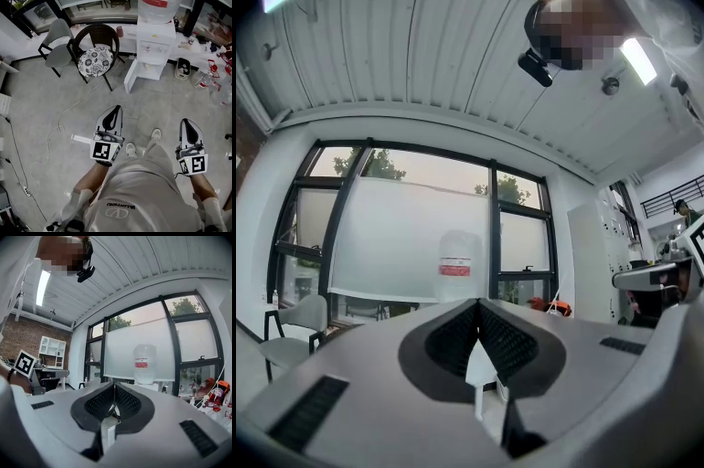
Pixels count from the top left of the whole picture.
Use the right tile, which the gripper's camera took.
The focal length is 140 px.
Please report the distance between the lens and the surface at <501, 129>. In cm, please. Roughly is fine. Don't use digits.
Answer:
One hundred forty-five centimetres.
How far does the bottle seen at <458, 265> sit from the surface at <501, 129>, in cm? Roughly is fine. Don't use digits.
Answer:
One hundred seventy-one centimetres.
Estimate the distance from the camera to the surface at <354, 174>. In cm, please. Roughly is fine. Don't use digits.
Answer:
One hundred twenty-three centimetres.
